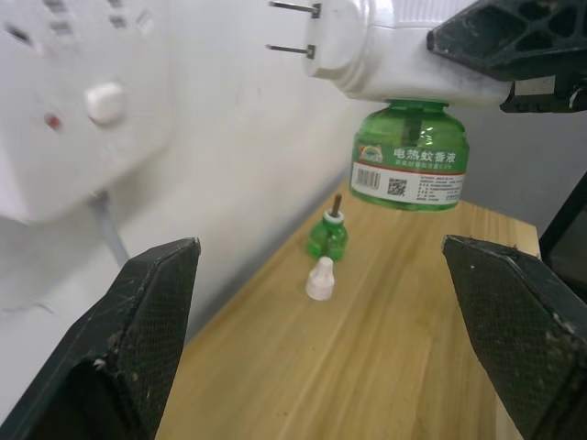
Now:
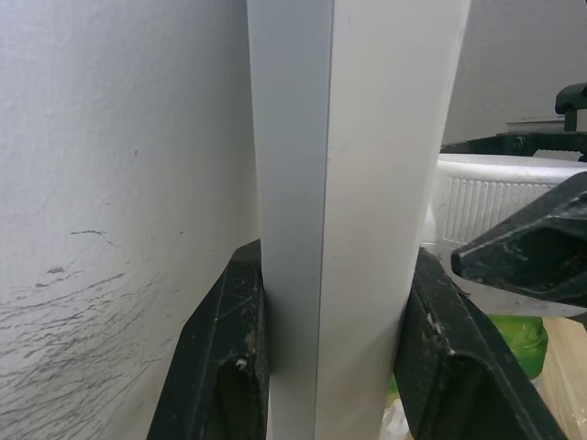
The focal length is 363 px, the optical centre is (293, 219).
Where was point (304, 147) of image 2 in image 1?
out of view
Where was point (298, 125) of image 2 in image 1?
out of view
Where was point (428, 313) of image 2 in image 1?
on the gripper
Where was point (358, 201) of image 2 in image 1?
out of view
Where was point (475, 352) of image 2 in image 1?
on the gripper
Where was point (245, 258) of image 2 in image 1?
on the gripper
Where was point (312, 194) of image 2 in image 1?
out of view
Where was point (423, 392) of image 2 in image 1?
on the gripper
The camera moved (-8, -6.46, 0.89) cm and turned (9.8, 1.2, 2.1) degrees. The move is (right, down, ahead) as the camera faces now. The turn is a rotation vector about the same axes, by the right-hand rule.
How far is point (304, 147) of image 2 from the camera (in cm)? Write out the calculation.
Same point in image 1: out of view, so can't triangulate
Estimated depth: about 5.6 cm
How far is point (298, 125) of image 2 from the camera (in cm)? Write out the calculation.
Same point in image 1: out of view, so can't triangulate
Estimated depth: about 5.5 cm
